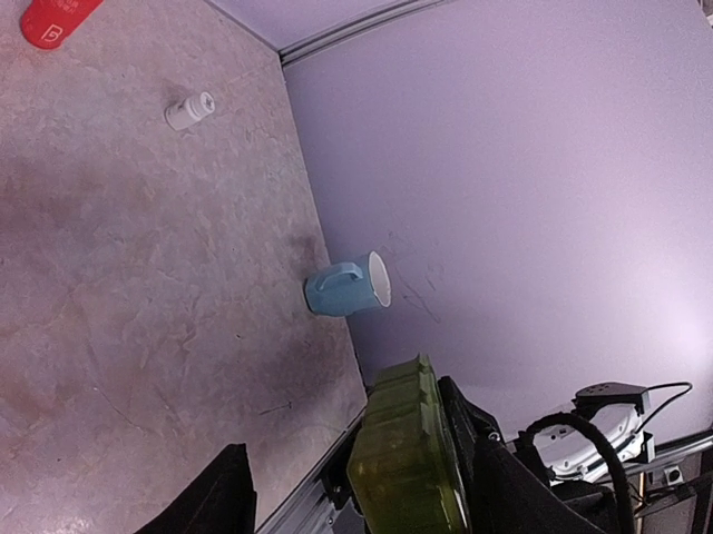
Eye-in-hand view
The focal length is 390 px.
Question: Someone meant to say 'the left one' of the white bottle at column 182, row 116 and the pale blue mug, as the camera sees them, but said 'the right one' by mistake. Which did they intend, the pale blue mug or the white bottle at column 182, row 116?
(1) the pale blue mug
(2) the white bottle
Answer: (2)

Question: An arrow in the image starts at the white bottle at column 182, row 116 and ends at the pale blue mug. Ignoring vertical movement, which way does it point, right or left?
(1) left
(2) right
Answer: (2)

